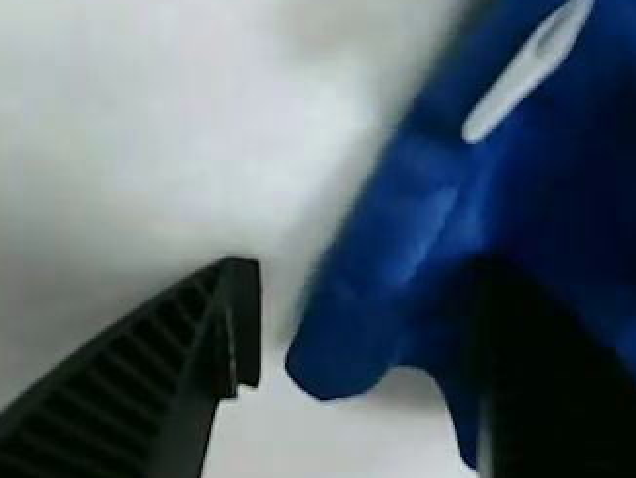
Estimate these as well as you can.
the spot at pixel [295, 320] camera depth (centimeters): 13.5
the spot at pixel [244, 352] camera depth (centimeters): 12.6
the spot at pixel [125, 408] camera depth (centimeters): 10.0
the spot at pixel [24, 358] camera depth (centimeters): 12.5
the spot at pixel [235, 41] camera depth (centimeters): 9.9
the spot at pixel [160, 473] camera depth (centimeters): 9.7
